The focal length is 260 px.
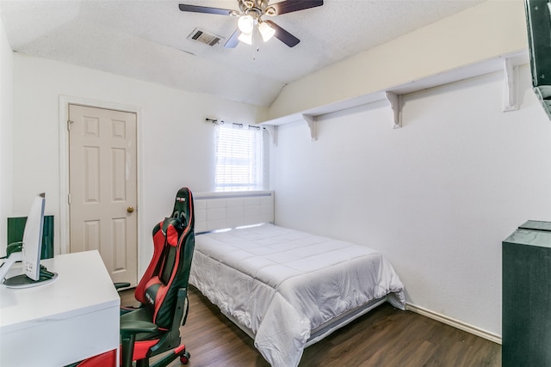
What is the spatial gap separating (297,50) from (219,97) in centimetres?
135

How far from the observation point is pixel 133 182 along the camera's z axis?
3.02 metres

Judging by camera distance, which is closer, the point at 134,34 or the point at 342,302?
the point at 342,302

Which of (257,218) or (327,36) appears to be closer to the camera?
(327,36)

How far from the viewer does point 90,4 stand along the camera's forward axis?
2111 millimetres

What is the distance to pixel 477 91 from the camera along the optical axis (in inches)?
85.0

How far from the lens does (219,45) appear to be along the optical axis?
9.22 ft

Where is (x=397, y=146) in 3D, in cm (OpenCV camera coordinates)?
(126, -38, 267)

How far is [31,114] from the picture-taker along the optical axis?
2.45 metres

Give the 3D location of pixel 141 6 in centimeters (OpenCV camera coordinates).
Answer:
(-111, -147, 214)

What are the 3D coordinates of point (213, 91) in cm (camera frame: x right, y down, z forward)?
(-86, -127, 355)

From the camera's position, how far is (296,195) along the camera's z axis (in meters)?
3.84

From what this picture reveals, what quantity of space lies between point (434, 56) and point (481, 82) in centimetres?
46

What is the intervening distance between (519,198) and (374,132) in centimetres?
137

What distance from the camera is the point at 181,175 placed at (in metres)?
3.36

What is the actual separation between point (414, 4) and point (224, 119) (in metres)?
2.55

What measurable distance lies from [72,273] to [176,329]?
704mm

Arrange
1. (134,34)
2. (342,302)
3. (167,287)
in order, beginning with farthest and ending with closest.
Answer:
(134,34)
(342,302)
(167,287)

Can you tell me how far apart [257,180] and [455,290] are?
2.83m

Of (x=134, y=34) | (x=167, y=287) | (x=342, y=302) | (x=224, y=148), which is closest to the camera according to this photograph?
(x=167, y=287)

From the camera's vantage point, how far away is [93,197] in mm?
2777

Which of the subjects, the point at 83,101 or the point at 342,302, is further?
the point at 83,101

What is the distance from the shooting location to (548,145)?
1.83 m
